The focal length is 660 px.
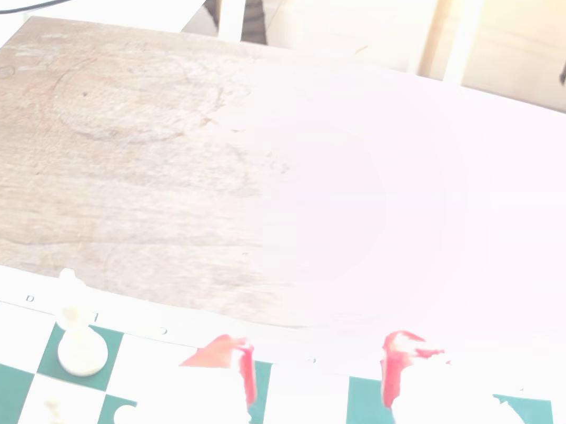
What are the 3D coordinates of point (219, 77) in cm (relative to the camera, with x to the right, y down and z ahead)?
(-5.0, -10.5, 49.6)

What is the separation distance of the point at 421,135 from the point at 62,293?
28.9cm

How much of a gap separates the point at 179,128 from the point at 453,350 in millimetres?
237

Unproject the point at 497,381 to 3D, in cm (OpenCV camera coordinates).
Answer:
(11.2, 9.0, 31.9)

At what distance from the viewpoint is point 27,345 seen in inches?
11.60

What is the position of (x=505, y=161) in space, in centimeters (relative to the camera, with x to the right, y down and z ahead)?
(16.7, -3.8, 46.7)

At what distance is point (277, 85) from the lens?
1.632ft

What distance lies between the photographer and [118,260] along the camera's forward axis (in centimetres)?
34.6

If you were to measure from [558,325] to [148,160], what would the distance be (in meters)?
0.28

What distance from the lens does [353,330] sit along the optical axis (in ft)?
1.09

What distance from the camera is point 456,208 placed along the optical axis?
1.372 feet

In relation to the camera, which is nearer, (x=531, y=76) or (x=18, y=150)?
(x=18, y=150)

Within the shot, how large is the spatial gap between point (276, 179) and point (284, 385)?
0.15 meters

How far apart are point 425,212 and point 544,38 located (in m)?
1.66

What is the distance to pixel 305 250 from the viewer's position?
37.2 cm

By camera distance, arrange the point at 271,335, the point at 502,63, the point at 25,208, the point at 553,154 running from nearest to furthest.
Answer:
the point at 271,335 → the point at 25,208 → the point at 553,154 → the point at 502,63

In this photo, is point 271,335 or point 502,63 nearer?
point 271,335

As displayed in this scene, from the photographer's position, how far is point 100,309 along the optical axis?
1.047ft

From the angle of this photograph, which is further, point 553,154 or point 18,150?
point 553,154

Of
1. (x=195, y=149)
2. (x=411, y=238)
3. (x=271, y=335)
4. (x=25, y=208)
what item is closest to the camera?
(x=271, y=335)

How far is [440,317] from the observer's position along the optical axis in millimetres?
348

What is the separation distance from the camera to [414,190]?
1.394 feet

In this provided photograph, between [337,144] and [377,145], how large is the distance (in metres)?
0.03
